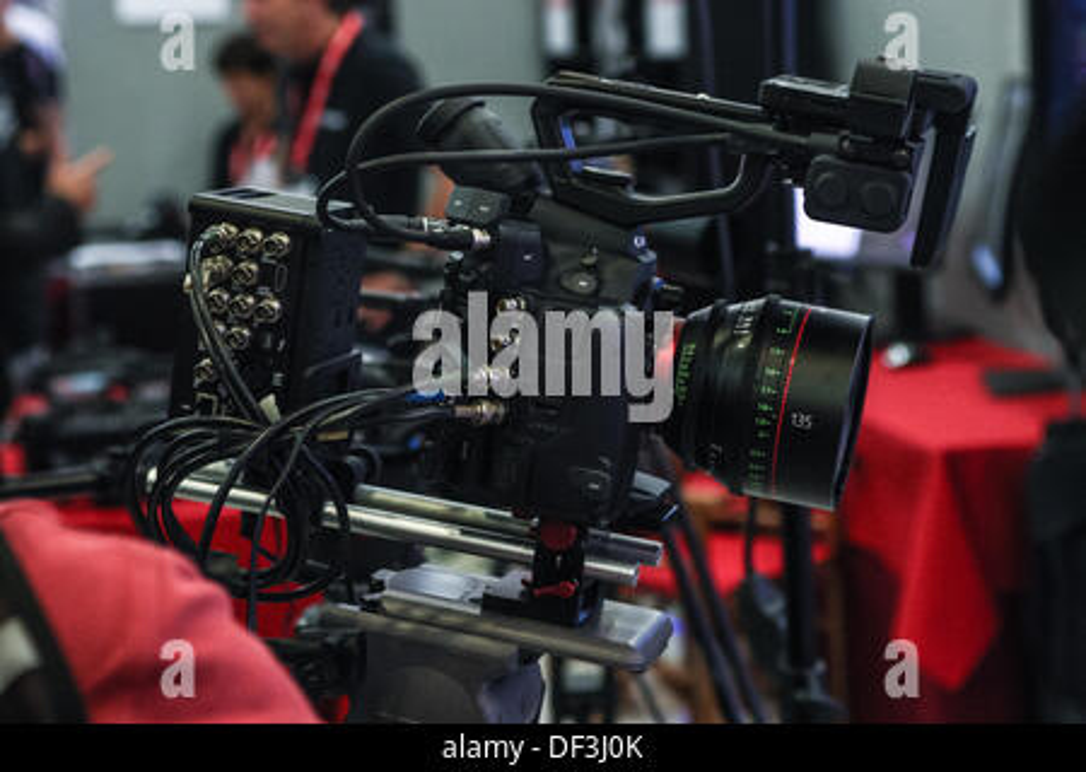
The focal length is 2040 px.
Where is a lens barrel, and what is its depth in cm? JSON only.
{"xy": [771, 396], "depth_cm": 119.9}
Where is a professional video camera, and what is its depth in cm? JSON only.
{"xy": [592, 365], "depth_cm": 117.9}
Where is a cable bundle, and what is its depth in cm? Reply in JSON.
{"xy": [259, 464], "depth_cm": 118.8}
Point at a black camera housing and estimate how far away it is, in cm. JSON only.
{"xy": [551, 428], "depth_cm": 118.5}
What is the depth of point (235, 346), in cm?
119.2
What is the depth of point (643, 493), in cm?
123.8
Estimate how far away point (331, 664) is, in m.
1.221
